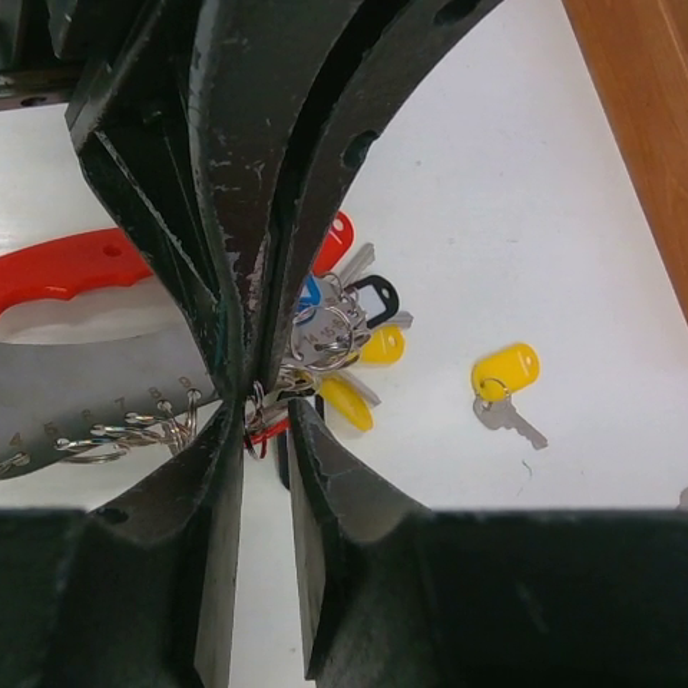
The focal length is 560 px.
Q: After rotating the image 180 degrees, is the red handle near (70, 265) on the right or left of the yellow-tagged key near (508, 371)?
A: right
Q: Switching sharp focus from the yellow-tagged key near (508, 371) to the red handle near (70, 265), should the focus distance move farther or nearer?
A: nearer
Q: Reading the photo as a north-up map, which of the yellow-tagged key near (508, 371) or the red handle near (70, 265) would you reach first when walking in from its southern edge?
A: the yellow-tagged key
Q: A crop window is centered on the red handle near (70, 265). To re-center it on the yellow-tagged key near (508, 371), which way should it slide, left or right?
A: right
Q: If the camera may only move in a straight line, which of the red handle near (70, 265) or the yellow-tagged key near (508, 371) is the shorter trip to bump?
A: the red handle
